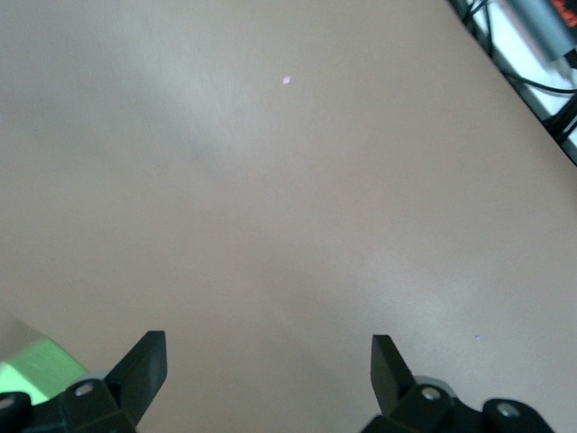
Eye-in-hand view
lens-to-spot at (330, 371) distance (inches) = 16
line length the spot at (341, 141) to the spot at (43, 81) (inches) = 13
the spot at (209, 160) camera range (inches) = 15
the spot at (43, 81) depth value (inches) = 14
